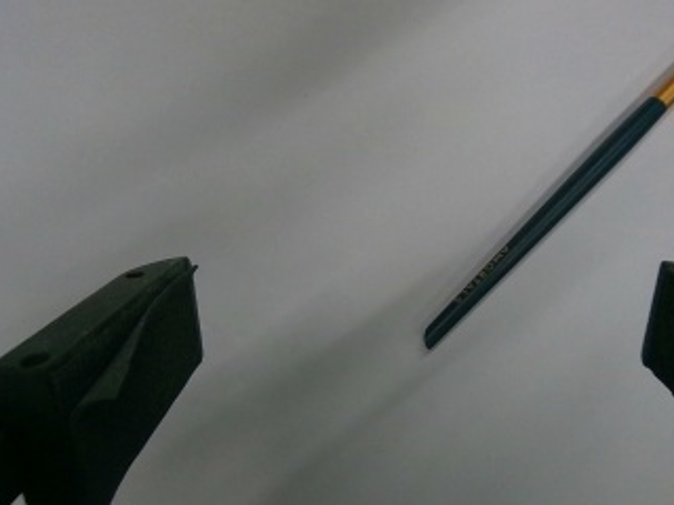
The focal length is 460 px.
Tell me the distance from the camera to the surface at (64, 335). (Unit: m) Around 0.064 metres
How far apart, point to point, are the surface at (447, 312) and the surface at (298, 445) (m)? Around 0.056 metres
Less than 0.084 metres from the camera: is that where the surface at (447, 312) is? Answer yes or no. No
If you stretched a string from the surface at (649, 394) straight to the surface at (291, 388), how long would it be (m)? Around 0.111 metres
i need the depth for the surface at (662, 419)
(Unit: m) Around 0.133 metres
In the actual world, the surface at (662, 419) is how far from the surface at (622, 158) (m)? Around 0.084 metres
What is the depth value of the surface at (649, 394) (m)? Around 0.134 metres
